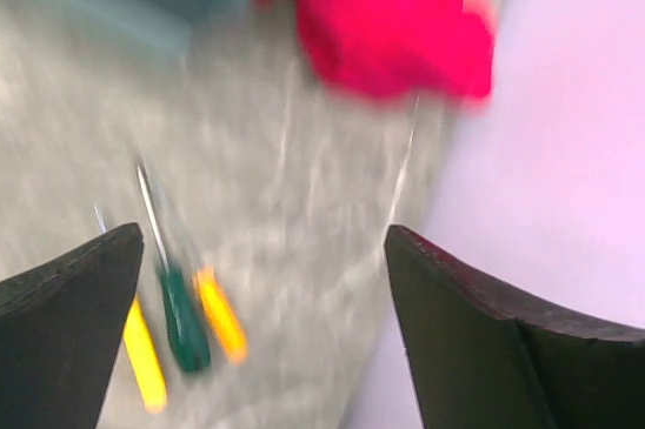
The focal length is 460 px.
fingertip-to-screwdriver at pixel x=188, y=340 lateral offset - left by 5.9 centimeters
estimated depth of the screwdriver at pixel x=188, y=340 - 33.0 centimeters
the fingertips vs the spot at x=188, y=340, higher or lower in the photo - higher
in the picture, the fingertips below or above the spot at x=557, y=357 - above
